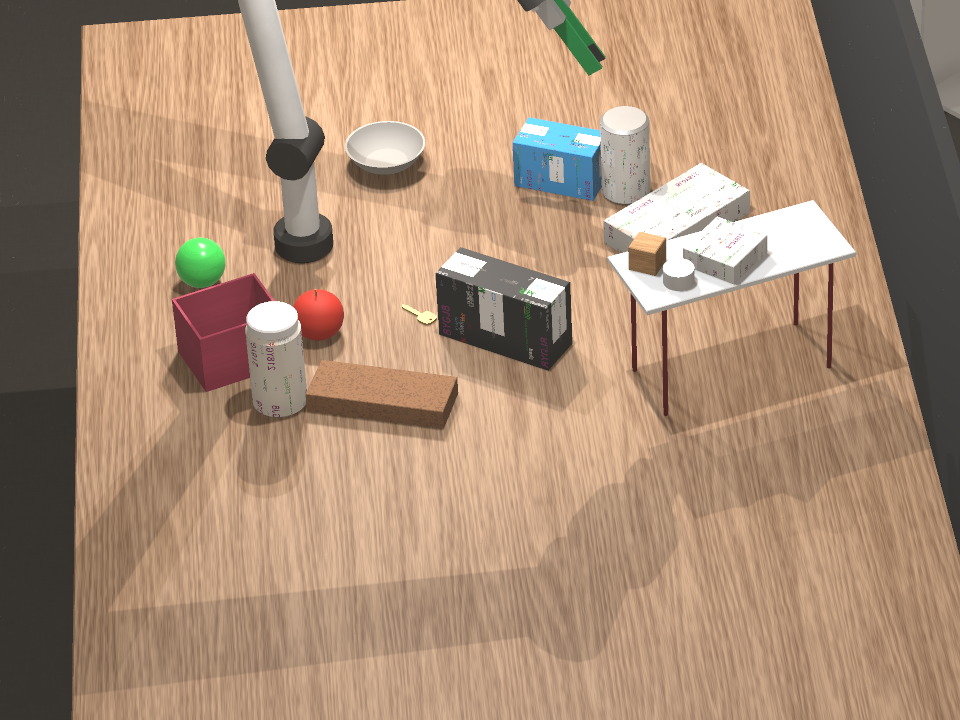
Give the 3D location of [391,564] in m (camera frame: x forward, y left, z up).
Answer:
(4.473, 0.107, -0.247)

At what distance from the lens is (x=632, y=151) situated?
496.8cm

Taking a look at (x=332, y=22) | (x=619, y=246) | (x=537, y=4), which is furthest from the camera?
(x=332, y=22)

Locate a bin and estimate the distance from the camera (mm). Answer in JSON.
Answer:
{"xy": [217, 329], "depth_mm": 4821}

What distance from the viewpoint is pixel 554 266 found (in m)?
4.92

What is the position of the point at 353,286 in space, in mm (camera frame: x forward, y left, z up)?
(4909, 167, 97)

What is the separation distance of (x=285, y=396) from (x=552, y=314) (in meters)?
0.35

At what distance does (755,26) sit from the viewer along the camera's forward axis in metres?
5.35

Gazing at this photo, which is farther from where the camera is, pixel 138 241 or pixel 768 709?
pixel 138 241

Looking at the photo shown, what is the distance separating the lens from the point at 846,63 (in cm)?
507.5

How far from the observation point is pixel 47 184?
6171 millimetres

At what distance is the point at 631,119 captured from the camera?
497.0cm

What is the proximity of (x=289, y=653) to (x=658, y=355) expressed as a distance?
27.72 inches

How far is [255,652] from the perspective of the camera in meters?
4.36

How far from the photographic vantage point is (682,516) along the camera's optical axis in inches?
177.90

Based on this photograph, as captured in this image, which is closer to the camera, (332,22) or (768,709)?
(768,709)

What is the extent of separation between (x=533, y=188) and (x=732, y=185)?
0.28m

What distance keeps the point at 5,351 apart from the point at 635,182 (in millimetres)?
1279
